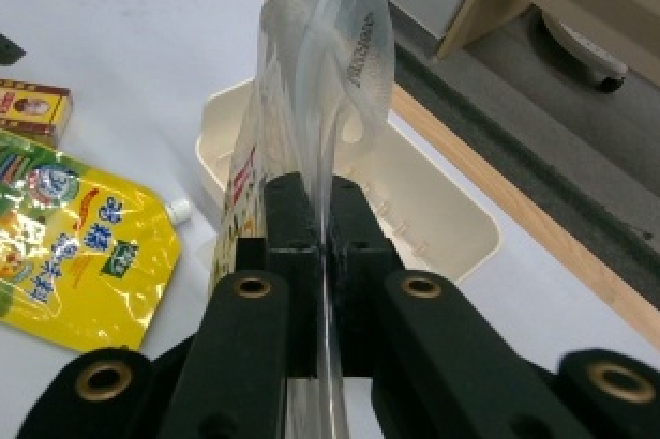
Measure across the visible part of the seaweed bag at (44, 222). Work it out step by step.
Actual size ≈ 13.9 cm
Opposite edges: (4, 320), (71, 160)
Apparent size = √((71 − 4)² + (320 − 160)²) = 173 px
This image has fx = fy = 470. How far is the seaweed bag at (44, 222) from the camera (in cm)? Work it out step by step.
Distance from the camera = focal length × actual size ÷ apparent size = 470 × 13.9 ÷ 173 = 37.8 cm
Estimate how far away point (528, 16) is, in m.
1.839
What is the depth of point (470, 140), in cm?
140.0
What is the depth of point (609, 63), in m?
1.575
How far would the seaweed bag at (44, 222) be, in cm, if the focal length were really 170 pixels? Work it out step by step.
Distance from the camera = focal length × actual size ÷ apparent size = 170 × 13.9 ÷ 173 = 13.7 cm
